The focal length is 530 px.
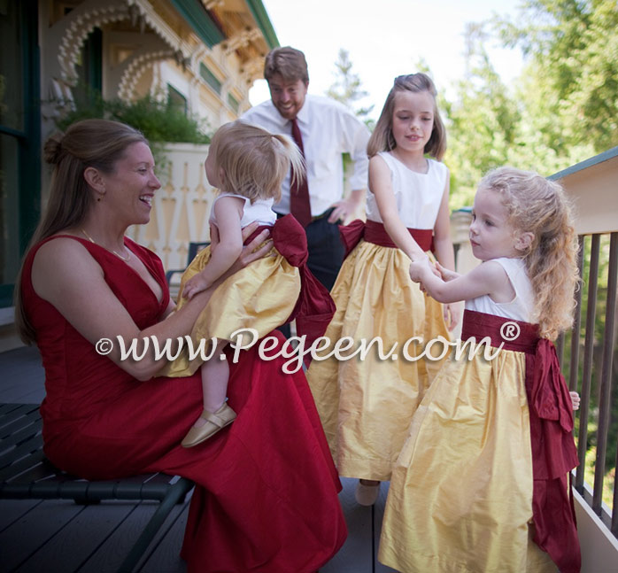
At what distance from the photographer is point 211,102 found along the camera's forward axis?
8.41 metres

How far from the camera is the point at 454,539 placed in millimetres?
1459

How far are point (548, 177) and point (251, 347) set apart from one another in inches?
47.6

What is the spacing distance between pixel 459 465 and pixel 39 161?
3864 mm

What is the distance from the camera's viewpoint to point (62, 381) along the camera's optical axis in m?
1.45

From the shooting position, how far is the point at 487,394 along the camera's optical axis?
152 centimetres

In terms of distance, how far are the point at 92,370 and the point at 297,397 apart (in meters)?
0.57

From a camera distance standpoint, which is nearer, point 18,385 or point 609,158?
point 609,158

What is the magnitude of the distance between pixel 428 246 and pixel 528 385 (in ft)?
2.80

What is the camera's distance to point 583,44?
1292cm

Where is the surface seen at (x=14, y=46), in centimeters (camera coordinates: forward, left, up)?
(389, 215, 175)

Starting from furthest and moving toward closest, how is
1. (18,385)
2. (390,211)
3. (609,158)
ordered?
1. (18,385)
2. (390,211)
3. (609,158)

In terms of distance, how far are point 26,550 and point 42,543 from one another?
0.18 ft

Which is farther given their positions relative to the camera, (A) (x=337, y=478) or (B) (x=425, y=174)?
(B) (x=425, y=174)

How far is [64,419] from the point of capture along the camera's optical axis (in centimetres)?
144

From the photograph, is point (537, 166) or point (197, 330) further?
point (537, 166)

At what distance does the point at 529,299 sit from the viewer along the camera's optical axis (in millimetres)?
1528

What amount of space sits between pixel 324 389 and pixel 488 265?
0.86 meters

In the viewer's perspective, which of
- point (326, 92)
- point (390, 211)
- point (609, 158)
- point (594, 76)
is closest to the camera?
point (609, 158)

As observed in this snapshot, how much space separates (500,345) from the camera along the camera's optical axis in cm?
154

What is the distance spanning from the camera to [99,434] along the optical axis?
4.59 ft

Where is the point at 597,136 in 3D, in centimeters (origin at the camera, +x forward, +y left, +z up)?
(1227, -663, 344)

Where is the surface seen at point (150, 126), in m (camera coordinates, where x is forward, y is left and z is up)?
(4.61, 1.37, 1.39)
